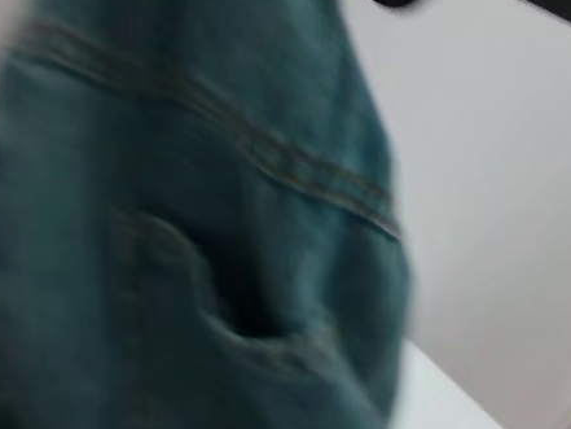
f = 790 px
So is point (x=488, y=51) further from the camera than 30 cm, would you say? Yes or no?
yes
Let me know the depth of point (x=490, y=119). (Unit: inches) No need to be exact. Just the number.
27
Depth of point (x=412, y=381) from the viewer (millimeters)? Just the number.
646
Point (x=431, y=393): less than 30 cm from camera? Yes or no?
no
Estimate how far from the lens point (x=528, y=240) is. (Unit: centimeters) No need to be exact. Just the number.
84
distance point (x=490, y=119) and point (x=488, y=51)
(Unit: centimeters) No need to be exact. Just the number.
7
